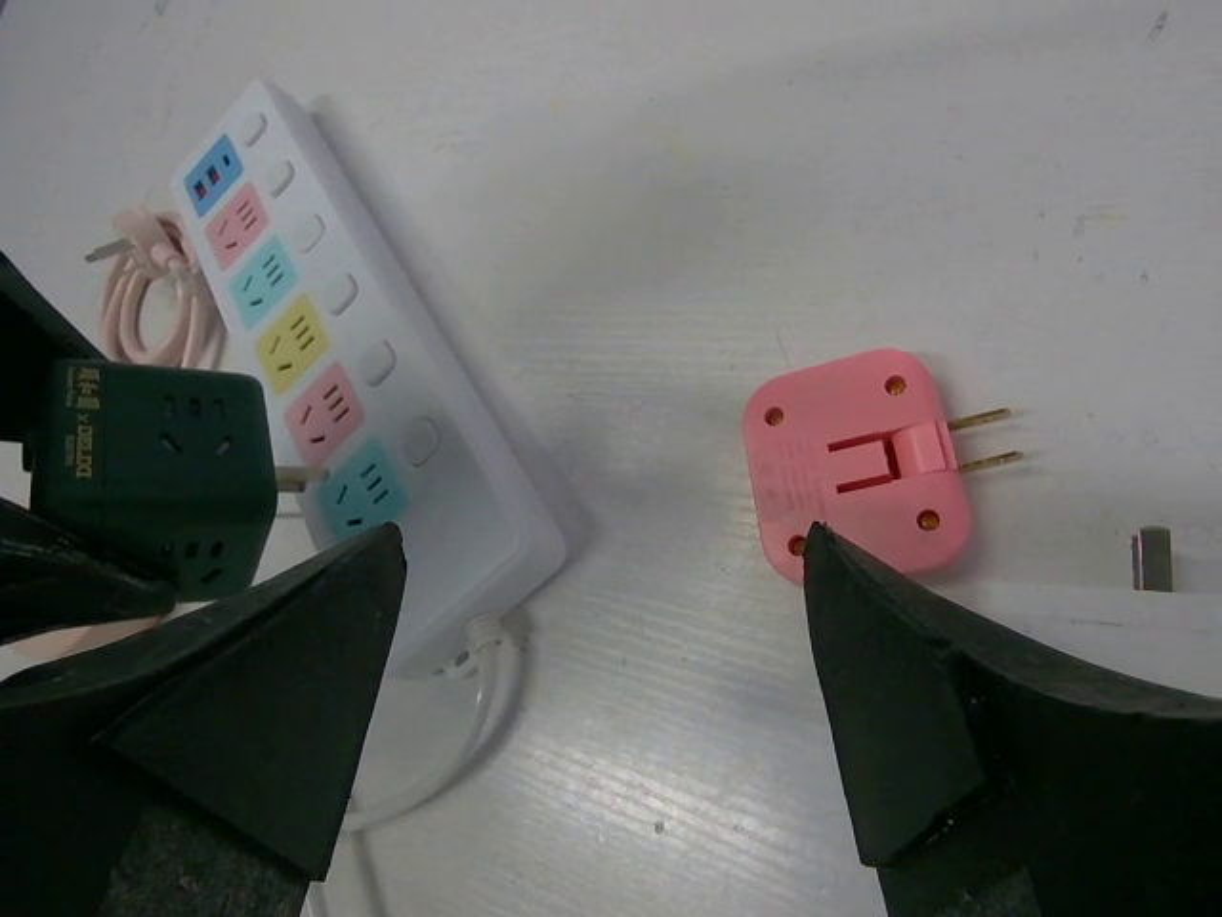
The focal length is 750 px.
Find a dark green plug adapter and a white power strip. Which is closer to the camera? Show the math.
Dark green plug adapter: pixel (146, 457), depth: about 20.1 cm
White power strip: pixel (375, 405), depth: about 28.1 cm
Compare the depths: 20.1 < 28.1
Closer: dark green plug adapter
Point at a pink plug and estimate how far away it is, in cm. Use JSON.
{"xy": [850, 447], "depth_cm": 21.4}
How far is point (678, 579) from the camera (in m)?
0.243
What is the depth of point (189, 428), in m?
0.213
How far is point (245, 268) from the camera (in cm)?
33.7
